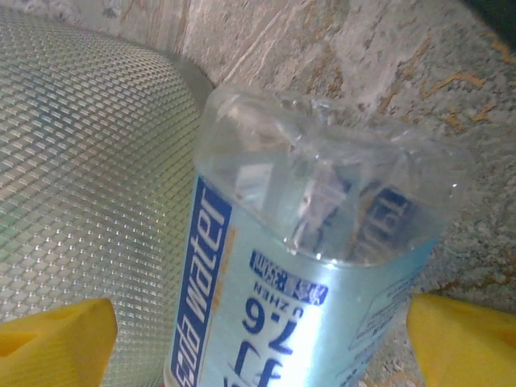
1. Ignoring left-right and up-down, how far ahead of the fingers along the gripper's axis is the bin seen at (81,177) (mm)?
about 43 mm
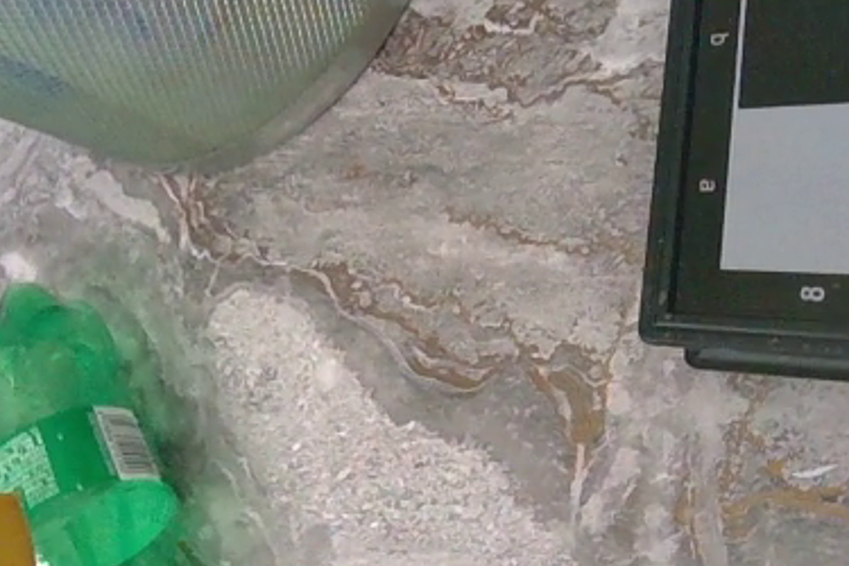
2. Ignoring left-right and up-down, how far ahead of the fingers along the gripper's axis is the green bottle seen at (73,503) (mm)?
about 141 mm
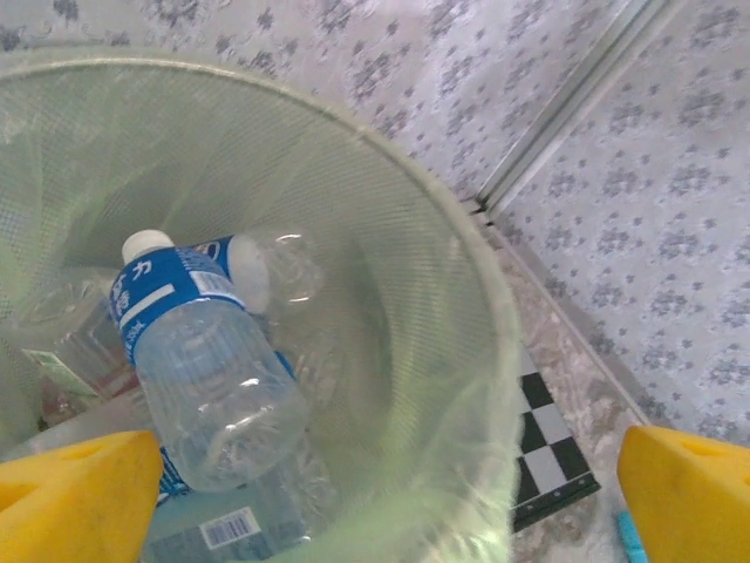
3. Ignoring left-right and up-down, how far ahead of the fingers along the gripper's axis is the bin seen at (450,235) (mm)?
about 174 mm
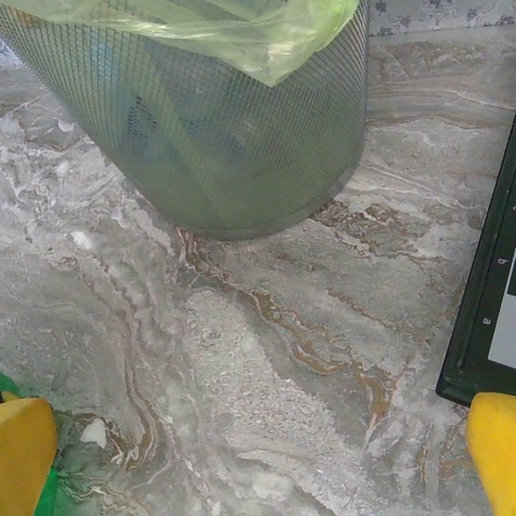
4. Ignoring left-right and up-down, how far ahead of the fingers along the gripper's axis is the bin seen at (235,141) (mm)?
about 190 mm
